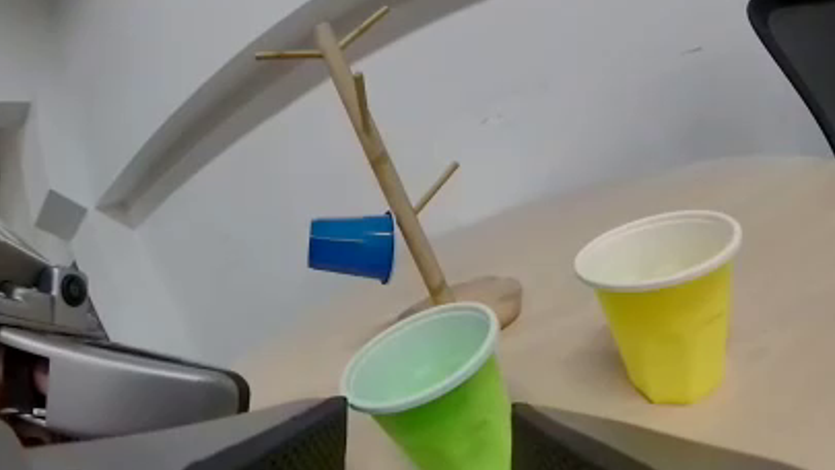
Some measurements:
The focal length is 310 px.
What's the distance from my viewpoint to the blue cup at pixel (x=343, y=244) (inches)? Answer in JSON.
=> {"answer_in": 10.6}
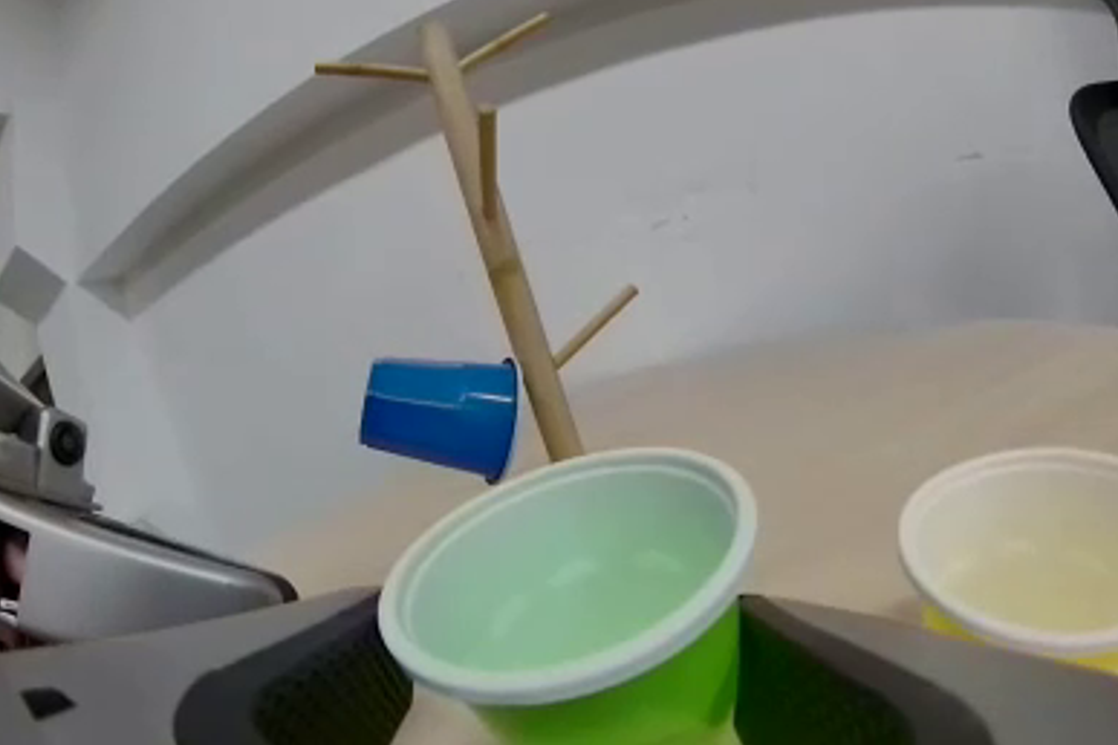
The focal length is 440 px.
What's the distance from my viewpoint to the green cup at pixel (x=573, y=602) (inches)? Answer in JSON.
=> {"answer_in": 4.4}
